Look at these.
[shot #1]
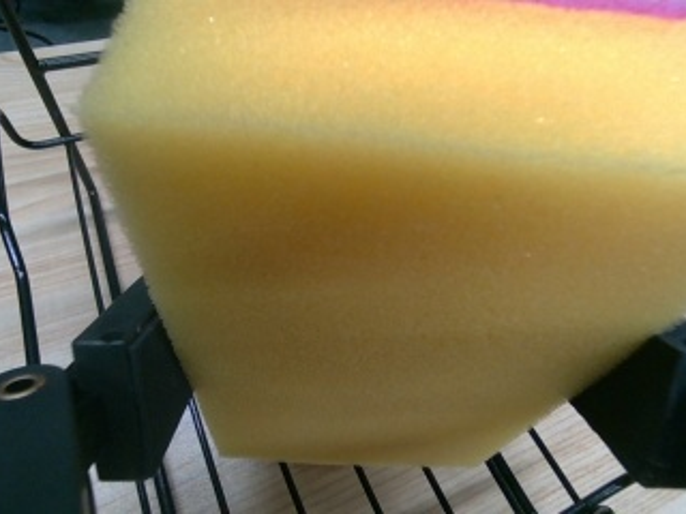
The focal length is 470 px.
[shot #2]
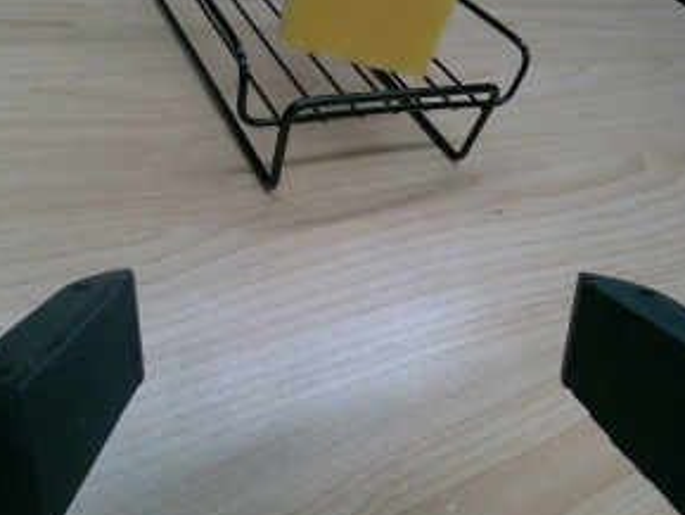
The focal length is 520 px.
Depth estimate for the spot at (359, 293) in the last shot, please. 19.7cm
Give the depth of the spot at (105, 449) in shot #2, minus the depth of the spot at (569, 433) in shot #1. -3.9cm
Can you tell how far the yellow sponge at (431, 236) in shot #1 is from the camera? 4.5cm
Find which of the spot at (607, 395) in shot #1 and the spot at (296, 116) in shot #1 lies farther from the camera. the spot at (607, 395) in shot #1
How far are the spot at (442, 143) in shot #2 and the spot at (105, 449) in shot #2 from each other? 21.3cm
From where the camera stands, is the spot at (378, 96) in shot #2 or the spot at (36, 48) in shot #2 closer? the spot at (378, 96) in shot #2
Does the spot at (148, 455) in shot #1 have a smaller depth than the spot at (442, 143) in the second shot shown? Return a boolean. true
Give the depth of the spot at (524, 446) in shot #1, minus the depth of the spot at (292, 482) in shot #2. 2.3cm
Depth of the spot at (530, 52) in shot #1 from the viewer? 4.2cm
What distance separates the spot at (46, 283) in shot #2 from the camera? 16.1cm
